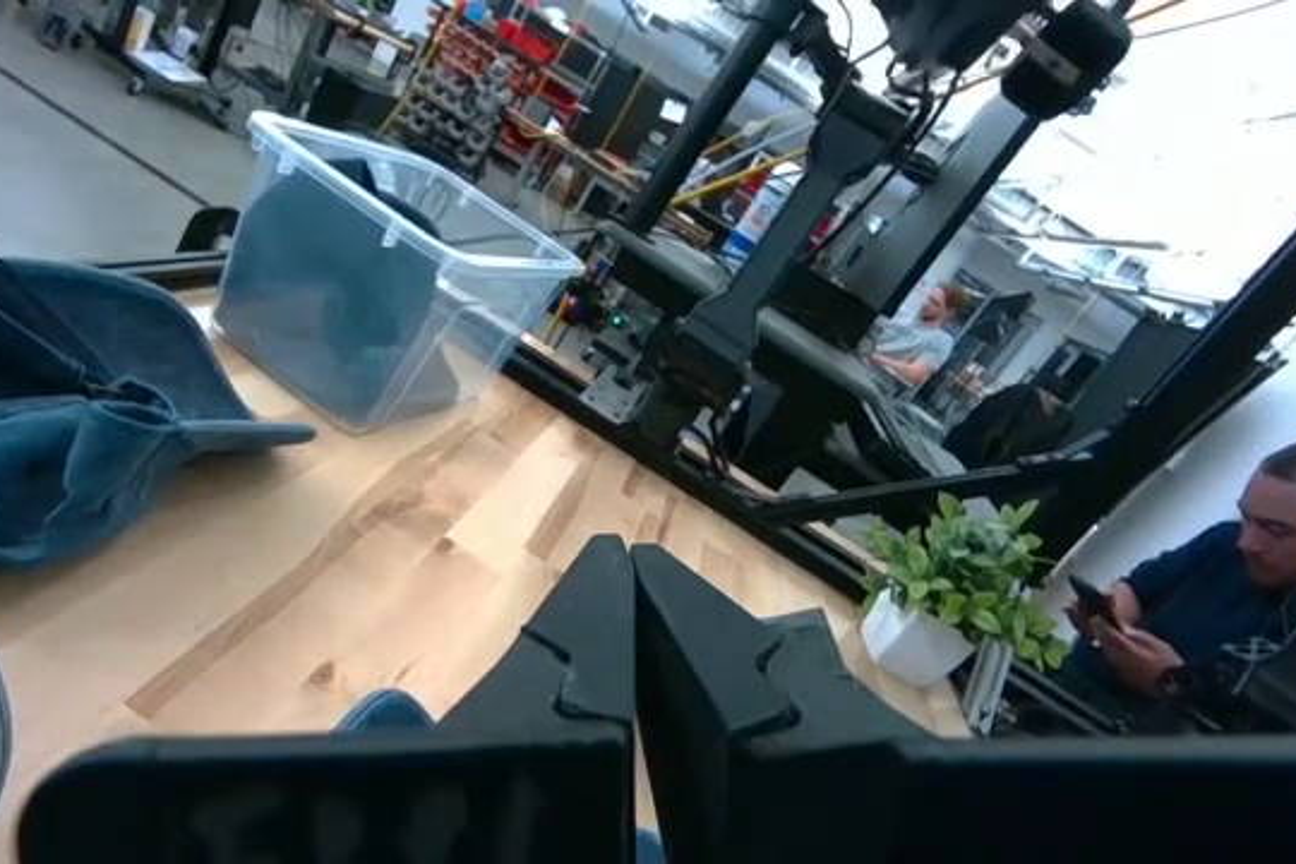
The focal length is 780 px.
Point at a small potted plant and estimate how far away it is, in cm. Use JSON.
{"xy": [951, 591], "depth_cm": 57.6}
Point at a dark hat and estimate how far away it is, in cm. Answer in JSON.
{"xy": [13, 392], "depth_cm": 37.3}
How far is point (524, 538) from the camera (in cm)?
47.6
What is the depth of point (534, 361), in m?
0.706
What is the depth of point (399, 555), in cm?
40.6
